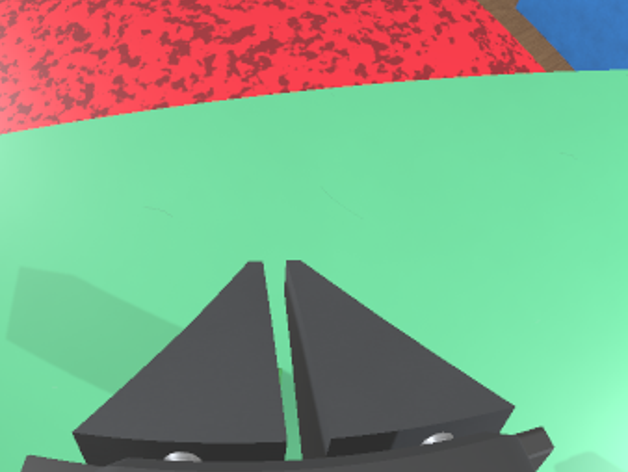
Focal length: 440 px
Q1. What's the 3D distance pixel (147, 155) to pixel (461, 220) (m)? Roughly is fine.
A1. It comes to 0.18 meters.

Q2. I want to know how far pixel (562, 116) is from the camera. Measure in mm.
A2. It's about 268 millimeters away.

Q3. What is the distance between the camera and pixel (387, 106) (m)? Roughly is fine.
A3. 0.26 meters or so.

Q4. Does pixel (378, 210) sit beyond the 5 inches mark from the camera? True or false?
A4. true

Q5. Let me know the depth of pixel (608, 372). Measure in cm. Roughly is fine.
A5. Approximately 22 centimeters.

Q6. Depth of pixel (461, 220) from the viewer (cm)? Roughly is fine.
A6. Its depth is about 24 centimeters.

